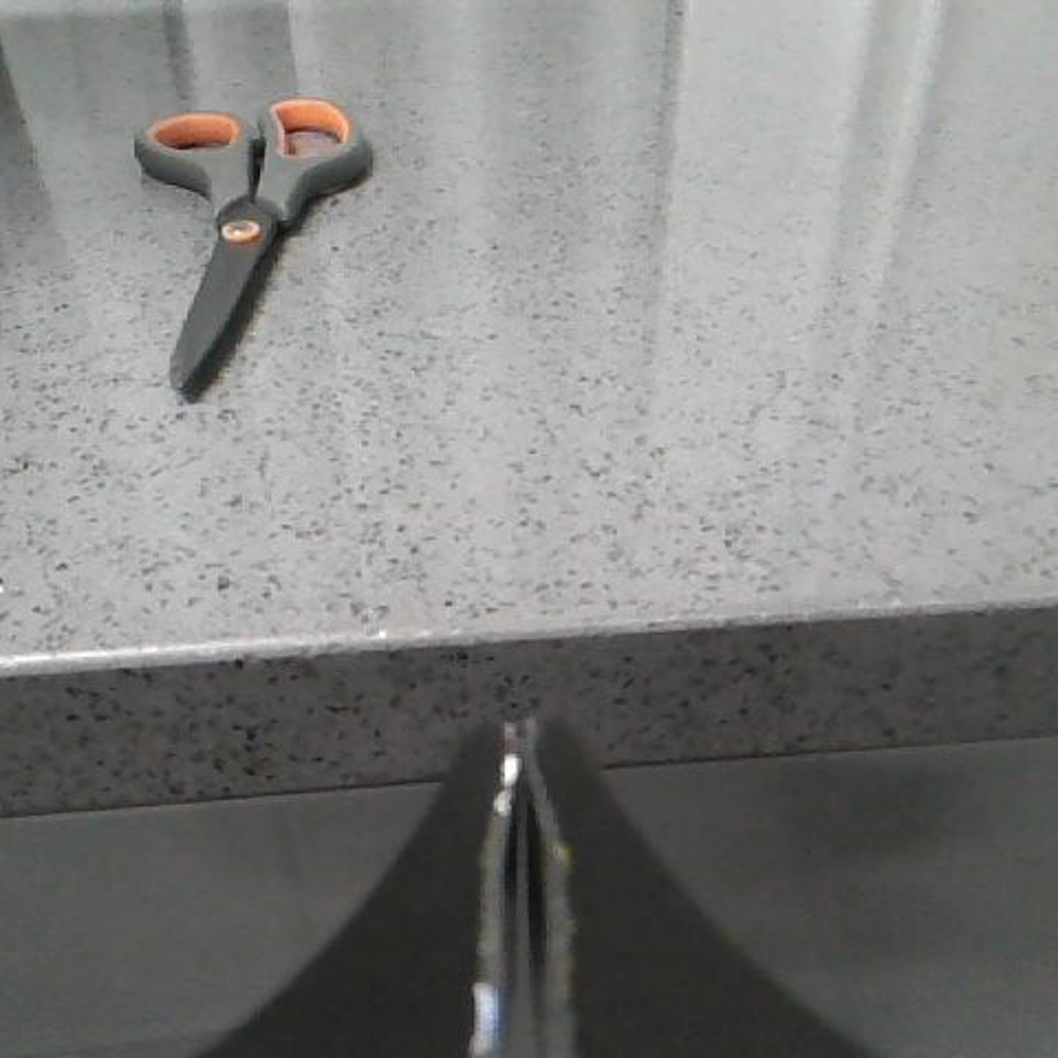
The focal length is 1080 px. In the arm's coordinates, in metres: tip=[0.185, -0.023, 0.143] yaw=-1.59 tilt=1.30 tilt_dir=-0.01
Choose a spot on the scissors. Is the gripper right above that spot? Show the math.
Scissors: at (258, 170)
Going straight down, the gripper lands at: (537, 1007)
Offset right in the image ≈ -0.086 m
Offset up in the image ≈ 0.293 m
Image right, in the arm's axes = (cos(yaw), sin(yaw)) = (cos(-1.59), sin(-1.59)) = (-0.019, -1.000)
Image up, in the arm's axes = (-sin(yaw), cos(yaw)) = (1.000, -0.019)
Move = offset right · image right + offset up · image up = -0.086 · (-0.019, -1.000) + 0.293 · (1.000, -0.019) = (0.295, 0.080) m
Target = tip + move = (0.185, -0.023) + (0.295, 0.080) = (0.480, 0.057) m
Distance to move = √(0.295² + 0.080²) = 0.306 m
Lined up (within 0.02 m)? 0.306 ≥ 0.02, so no
